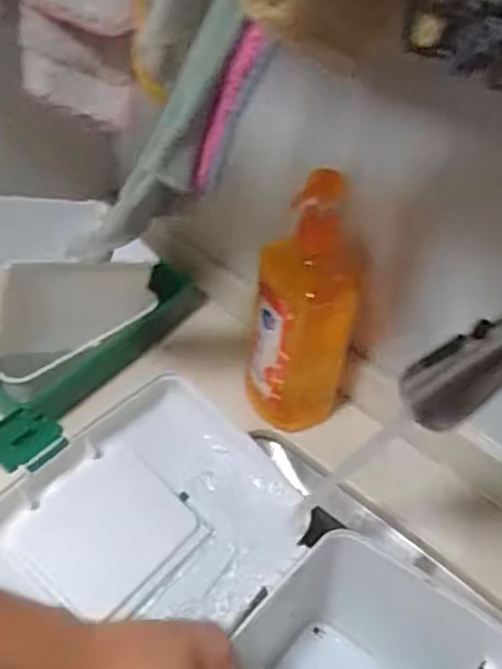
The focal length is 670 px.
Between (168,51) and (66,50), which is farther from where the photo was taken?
(66,50)

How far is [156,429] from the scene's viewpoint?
24.23 inches

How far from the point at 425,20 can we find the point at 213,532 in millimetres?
411

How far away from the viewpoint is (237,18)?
0.401 m

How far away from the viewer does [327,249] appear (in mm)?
566

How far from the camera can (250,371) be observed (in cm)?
67.3

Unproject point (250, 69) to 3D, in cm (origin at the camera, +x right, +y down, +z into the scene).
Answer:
(0.0, -14.8, 41.8)

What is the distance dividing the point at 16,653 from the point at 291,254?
372mm

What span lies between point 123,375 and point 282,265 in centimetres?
22.0

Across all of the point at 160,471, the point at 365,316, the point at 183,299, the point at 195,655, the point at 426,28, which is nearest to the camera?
the point at 426,28

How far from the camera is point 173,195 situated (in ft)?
1.546

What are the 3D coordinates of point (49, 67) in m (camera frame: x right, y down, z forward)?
(-0.154, -0.198, 0.555)

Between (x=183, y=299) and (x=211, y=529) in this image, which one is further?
(x=183, y=299)

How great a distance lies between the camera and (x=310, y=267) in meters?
0.577

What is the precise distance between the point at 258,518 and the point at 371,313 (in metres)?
0.230

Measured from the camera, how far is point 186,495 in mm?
591

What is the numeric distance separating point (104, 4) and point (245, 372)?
33.5 centimetres

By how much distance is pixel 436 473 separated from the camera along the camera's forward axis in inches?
25.16

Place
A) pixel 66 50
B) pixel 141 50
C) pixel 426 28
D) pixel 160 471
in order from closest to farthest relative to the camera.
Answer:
pixel 426 28 → pixel 141 50 → pixel 66 50 → pixel 160 471

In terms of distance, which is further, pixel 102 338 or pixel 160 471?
pixel 102 338

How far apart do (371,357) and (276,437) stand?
128 millimetres

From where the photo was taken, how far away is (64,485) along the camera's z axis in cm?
55.8

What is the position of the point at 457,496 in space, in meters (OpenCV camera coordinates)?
(0.202, 0.159, 0.638)
